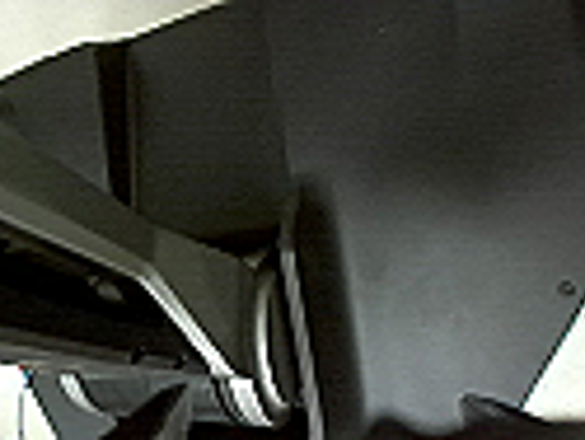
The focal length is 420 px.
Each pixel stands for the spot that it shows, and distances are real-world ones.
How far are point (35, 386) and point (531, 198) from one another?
0.53 m

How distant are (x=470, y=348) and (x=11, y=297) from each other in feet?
0.96

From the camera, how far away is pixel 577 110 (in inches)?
11.57

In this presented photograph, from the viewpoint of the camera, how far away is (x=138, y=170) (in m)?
0.45

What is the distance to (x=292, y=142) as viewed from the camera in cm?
34.8

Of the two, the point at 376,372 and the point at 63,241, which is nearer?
the point at 63,241

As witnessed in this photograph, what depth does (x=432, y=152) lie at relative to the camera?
0.32 m

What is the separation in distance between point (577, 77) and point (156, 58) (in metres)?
0.38

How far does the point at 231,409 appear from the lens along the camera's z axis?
0.963 ft

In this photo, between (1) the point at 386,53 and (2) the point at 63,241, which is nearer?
(2) the point at 63,241

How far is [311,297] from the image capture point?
336 millimetres

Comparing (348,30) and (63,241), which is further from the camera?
(348,30)

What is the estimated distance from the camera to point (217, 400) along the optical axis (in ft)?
0.96

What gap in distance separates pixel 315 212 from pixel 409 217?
0.07 m

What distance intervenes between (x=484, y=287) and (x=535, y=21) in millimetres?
187

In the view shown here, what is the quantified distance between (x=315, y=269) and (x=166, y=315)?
0.14 m

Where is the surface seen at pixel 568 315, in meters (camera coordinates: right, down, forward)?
(0.186, 0.065, 0.297)

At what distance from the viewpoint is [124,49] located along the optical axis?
457 millimetres

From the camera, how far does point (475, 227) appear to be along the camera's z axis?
31.4 cm

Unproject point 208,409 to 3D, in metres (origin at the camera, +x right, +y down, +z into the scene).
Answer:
(-0.060, 0.135, 0.298)

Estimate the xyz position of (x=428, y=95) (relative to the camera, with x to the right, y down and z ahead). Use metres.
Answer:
(0.101, -0.093, 0.323)
